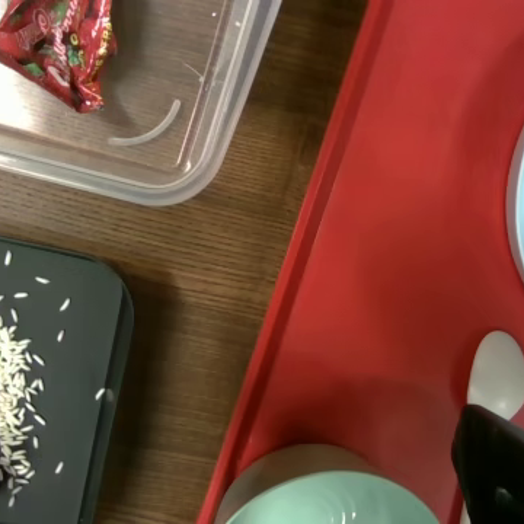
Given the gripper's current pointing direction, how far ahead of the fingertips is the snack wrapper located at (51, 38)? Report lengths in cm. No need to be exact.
13 cm
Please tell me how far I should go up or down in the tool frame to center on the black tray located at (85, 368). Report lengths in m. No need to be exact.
0.08 m down
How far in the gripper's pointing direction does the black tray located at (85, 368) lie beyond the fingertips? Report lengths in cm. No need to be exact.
12 cm
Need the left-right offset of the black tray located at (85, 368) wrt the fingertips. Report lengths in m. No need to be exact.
0.07 m to the left
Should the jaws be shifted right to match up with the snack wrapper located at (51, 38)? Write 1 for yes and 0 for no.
0
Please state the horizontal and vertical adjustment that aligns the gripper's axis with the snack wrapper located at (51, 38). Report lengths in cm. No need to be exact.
7 cm to the left and 7 cm up
